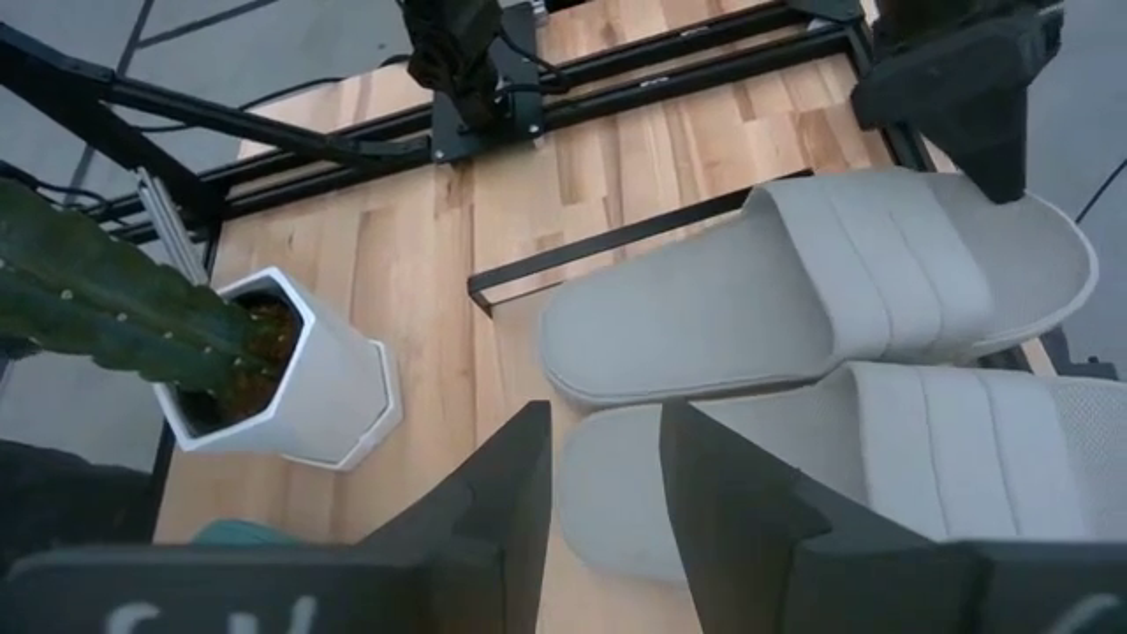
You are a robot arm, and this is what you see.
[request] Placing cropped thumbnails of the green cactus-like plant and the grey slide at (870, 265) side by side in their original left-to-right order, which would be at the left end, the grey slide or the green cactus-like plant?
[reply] the green cactus-like plant
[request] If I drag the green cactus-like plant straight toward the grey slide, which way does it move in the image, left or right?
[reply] right
